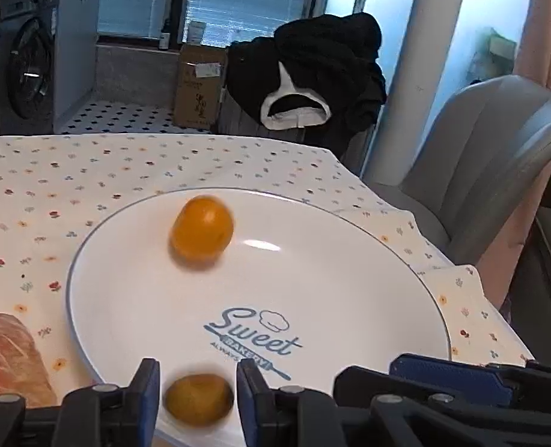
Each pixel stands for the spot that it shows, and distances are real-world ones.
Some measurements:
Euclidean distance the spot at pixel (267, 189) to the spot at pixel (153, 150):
121 millimetres
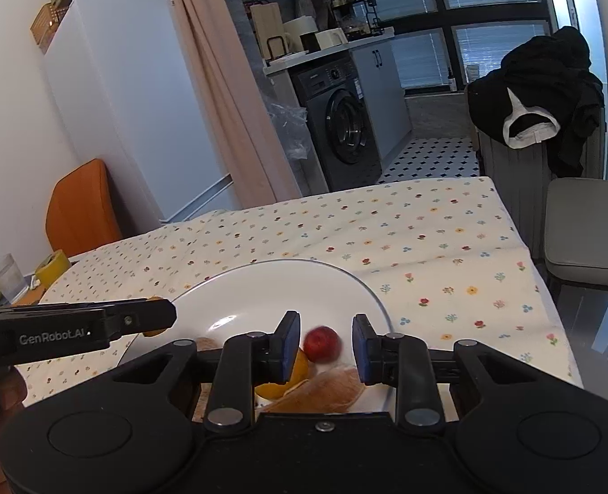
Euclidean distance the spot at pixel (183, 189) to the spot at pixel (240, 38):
721 millimetres
